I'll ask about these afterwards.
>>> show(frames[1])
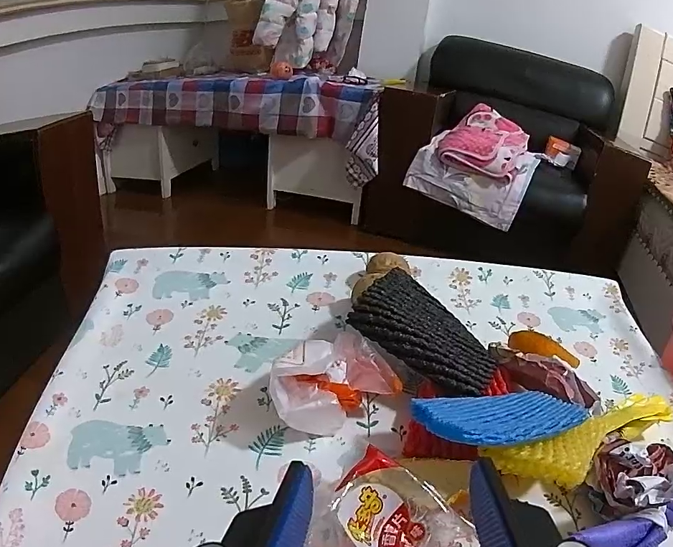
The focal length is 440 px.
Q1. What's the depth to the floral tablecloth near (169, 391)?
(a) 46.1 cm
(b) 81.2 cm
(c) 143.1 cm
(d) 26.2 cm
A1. (d)

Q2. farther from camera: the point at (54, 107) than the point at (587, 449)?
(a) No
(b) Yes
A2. (b)

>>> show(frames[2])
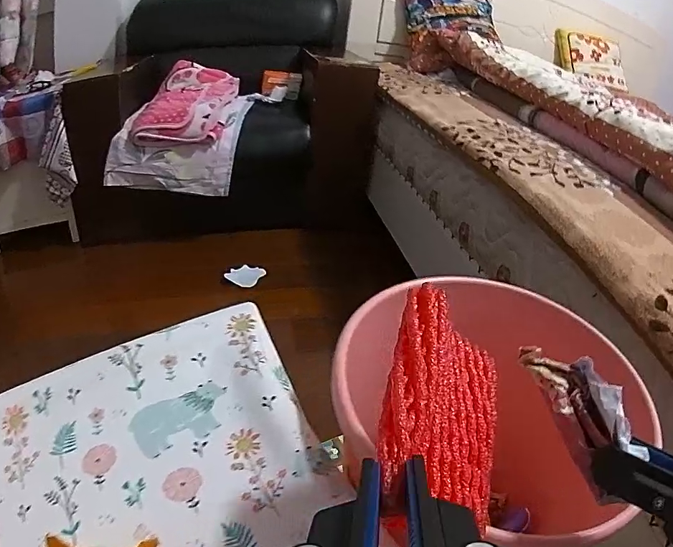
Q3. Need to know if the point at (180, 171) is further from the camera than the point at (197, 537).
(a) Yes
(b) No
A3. (a)

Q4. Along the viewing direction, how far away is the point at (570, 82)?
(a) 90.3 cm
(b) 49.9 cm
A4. (a)

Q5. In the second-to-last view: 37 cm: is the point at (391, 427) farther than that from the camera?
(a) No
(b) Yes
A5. (a)

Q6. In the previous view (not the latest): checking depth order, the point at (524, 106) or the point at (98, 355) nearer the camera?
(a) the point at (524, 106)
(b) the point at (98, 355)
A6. (b)

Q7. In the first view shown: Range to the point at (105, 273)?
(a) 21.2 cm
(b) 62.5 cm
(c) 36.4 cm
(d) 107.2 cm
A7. (c)

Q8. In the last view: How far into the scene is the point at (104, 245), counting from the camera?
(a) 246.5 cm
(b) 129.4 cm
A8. (b)

